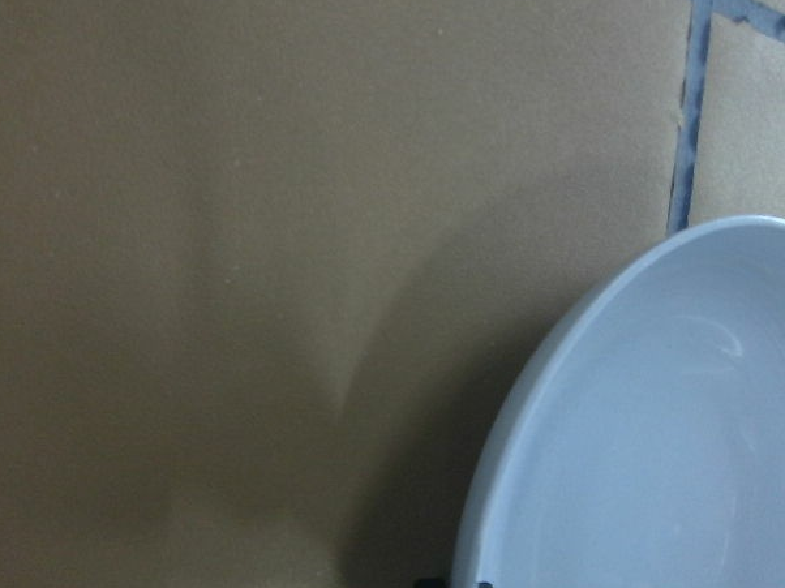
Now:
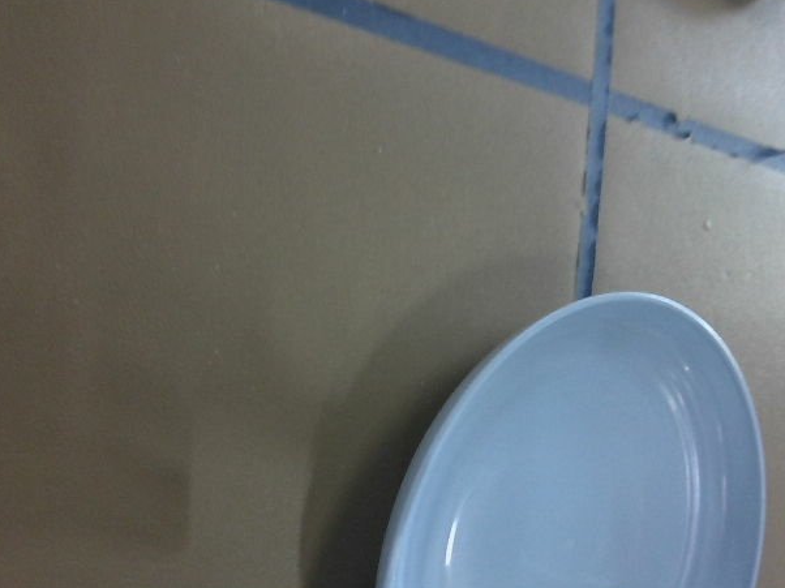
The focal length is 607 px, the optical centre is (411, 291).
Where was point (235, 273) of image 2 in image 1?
[264, 170]
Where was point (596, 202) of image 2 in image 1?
[696, 117]
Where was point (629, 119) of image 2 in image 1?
[737, 20]
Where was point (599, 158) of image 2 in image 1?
[701, 64]
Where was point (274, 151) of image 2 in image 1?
[313, 22]
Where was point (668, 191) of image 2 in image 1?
[779, 110]
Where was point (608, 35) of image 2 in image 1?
out of view
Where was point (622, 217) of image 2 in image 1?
[725, 137]
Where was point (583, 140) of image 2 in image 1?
[683, 39]
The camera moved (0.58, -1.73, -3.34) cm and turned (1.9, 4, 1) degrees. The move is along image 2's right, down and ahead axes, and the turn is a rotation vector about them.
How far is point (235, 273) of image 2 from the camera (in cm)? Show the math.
In image 1: (264, 170)
Lens distortion: small
Without the rotation = (264, 170) rotated by (-1.9, -4, -1) degrees = (217, 192)
Shift in y = 192 - 273 = -81 px
Pixels from centre = 192 - 291 = -99 px
Depth = (focal length * move down - pixels from centre * move ahead) / shift = (607 * (-1.73) - (-99) * (-3.34)) / (-81) = (-1050.11 - 330.66) / (-81) = -1380.77 / (-81) = 17.0 cm
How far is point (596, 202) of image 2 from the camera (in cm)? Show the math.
In image 1: (696, 117)
Lens distortion: small
Without the rotation = (696, 117) rotated by (-1.9, -4, -1) degrees = (641, 139)
Shift in y = 139 - 202 = -63 px
Pixels from centre = 139 - 291 = -152 px
Depth = (focal length * move down - pixels from centre * move ahead) / shift = (607 * (-1.73) - (-152) * (-3.34)) / (-63) = (-1050.11 - 507.68) / (-63) = -1557.79 / (-63) = 24.7 cm
